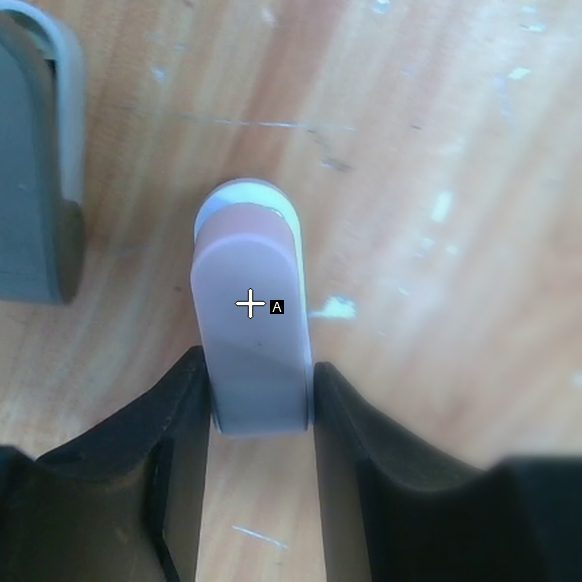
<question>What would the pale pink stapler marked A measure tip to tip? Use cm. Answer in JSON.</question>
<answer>{"value_cm": 6}</answer>
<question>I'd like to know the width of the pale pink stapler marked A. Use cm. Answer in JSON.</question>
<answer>{"value_cm": 2}</answer>
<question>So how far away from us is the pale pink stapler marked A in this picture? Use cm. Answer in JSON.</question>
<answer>{"value_cm": 10}</answer>
